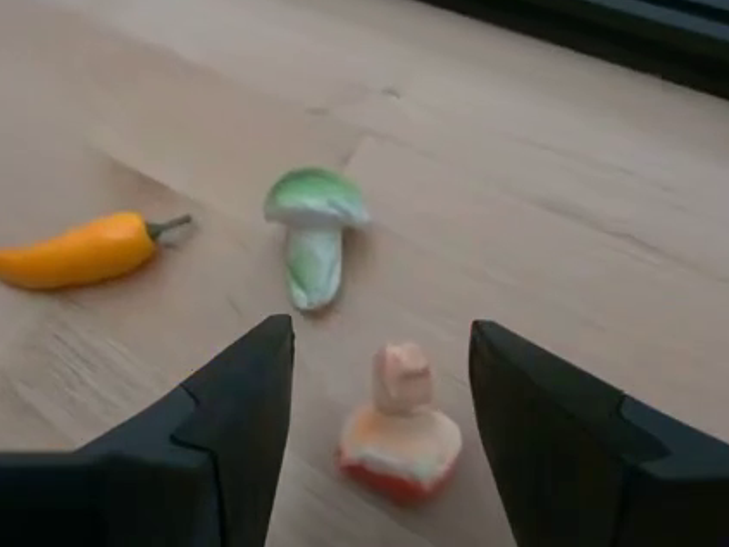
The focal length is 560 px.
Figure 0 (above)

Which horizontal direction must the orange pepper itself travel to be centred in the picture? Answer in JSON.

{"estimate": "right"}

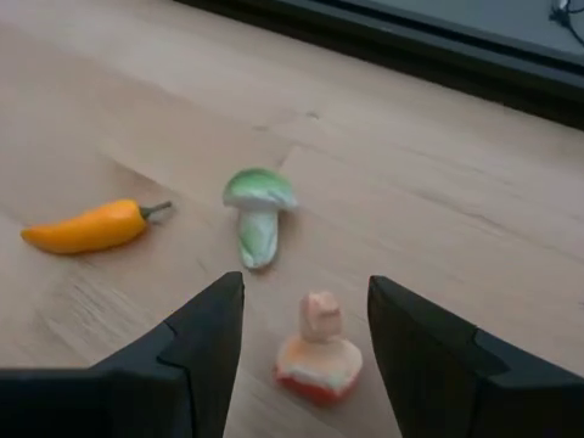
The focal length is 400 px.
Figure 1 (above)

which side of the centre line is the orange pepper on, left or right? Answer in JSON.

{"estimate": "left"}

